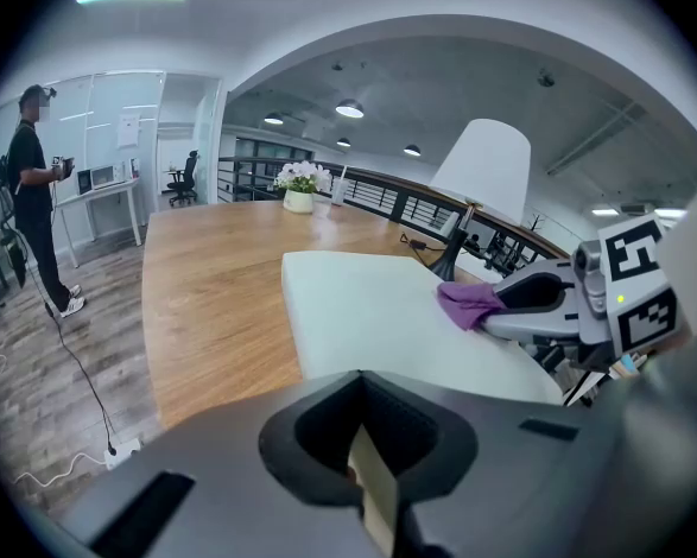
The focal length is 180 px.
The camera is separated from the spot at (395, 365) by 12.7 cm.
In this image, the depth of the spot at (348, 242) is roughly 47.4 cm.
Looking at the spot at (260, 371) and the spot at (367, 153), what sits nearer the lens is the spot at (260, 371).
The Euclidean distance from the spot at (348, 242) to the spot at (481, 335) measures 37.8 cm.
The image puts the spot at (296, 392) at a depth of 7.5 cm.
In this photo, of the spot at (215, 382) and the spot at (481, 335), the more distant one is the spot at (481, 335).
